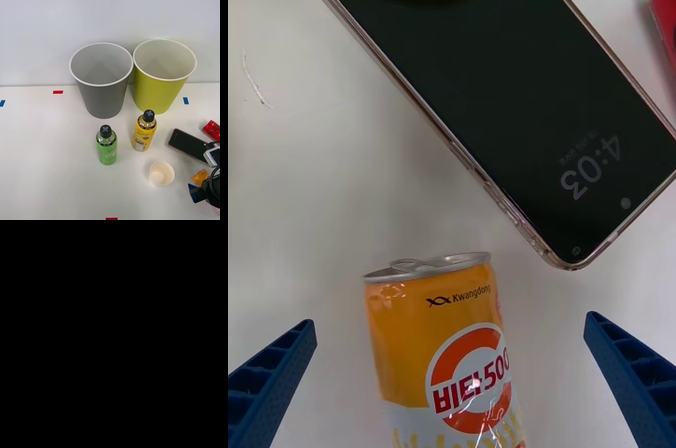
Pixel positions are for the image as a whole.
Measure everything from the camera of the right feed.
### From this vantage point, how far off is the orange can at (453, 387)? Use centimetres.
12.2 centimetres

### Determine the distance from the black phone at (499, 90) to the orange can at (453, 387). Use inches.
4.4 inches

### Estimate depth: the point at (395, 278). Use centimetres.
12.5 centimetres

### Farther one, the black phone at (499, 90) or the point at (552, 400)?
The point at (552, 400)

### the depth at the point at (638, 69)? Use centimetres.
19.7 centimetres

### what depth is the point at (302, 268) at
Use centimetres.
16.7 centimetres

